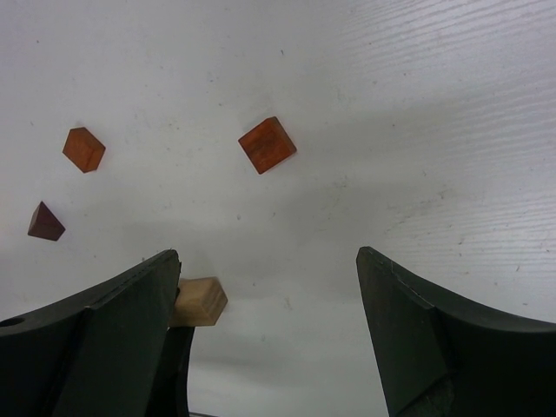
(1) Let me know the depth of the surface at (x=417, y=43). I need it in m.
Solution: 0.194m.
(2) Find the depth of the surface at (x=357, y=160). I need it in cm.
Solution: 23.0cm.
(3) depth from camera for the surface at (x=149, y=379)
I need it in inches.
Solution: 4.5in.
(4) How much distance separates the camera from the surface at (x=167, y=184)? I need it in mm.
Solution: 299mm.
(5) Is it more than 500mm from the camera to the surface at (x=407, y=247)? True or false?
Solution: False.
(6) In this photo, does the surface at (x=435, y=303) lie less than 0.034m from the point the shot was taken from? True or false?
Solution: False.
